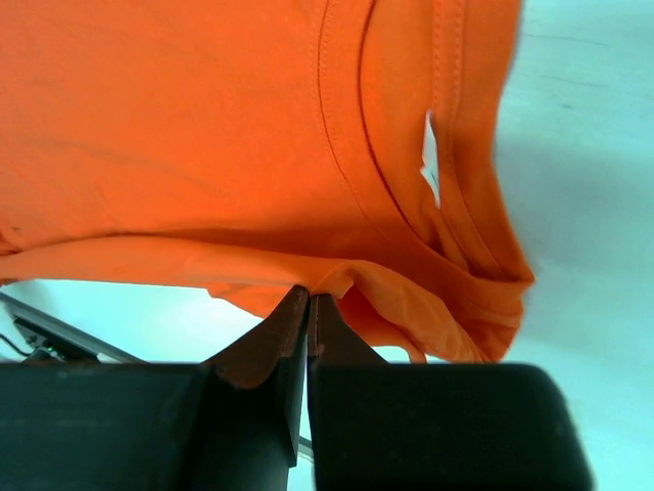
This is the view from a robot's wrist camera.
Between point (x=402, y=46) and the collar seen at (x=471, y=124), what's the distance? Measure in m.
0.044
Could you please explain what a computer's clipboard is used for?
It temporarily stores copied or cut data so that it can be pasted elsewhere.
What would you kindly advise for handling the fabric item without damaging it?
Grip gently and avoid pulling hard
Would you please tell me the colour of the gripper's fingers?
Black
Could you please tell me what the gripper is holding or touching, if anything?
The edge of a garment
